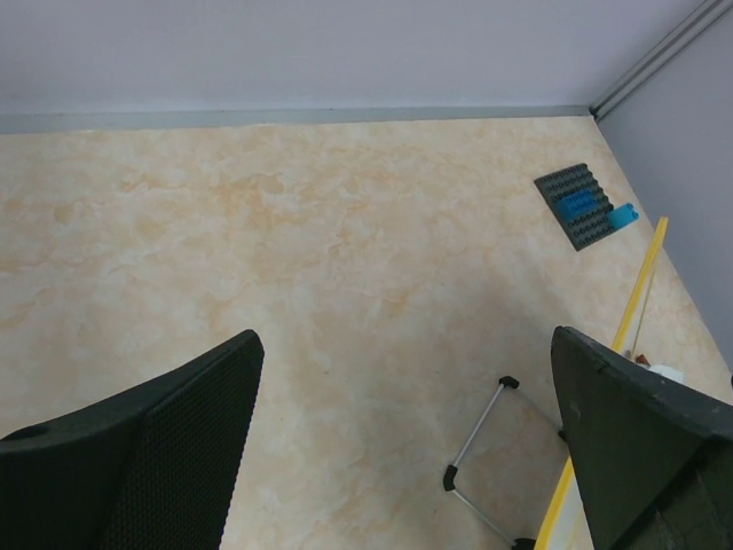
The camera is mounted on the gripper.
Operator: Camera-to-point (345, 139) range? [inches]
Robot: 25.4 inches.
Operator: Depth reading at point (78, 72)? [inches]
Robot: 19.1 inches.
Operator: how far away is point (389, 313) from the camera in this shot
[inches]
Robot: 22.3 inches.
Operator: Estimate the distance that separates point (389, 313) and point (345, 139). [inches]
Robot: 9.4 inches.
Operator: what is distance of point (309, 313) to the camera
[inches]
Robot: 20.9 inches.
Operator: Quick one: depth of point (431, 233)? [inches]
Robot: 25.0 inches.
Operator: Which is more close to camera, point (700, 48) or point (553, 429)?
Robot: Point (553, 429).
